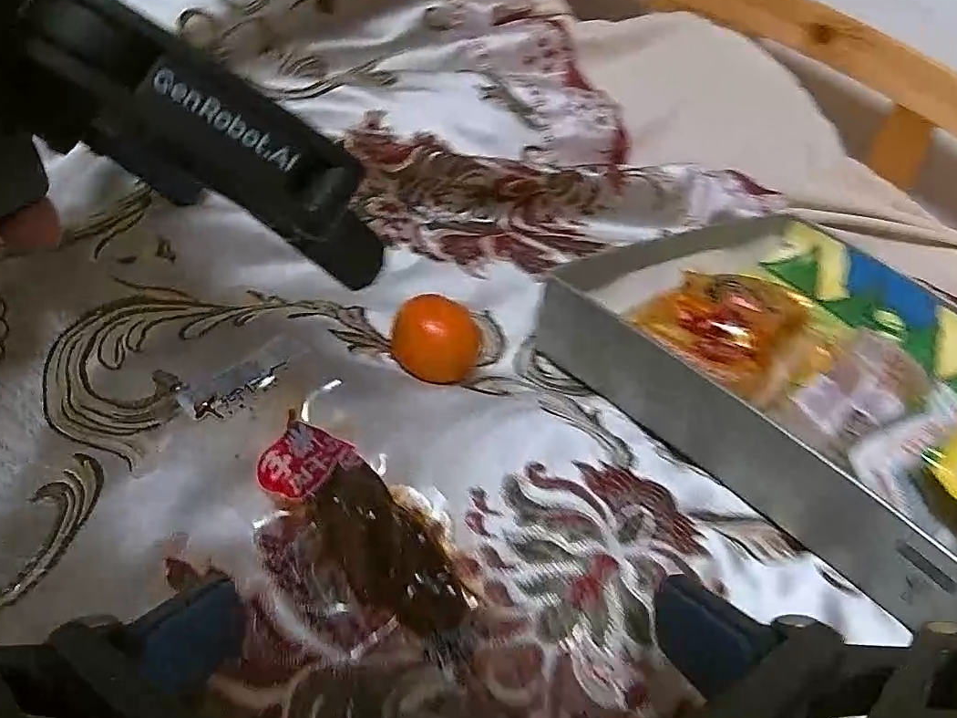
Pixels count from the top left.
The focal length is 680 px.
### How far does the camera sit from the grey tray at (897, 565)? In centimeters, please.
17.8 cm

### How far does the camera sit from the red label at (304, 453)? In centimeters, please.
19.8 cm

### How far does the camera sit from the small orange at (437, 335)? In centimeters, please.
24.3 cm

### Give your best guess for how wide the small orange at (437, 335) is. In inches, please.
1.3 in

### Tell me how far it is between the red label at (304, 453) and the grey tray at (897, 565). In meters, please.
0.189 m

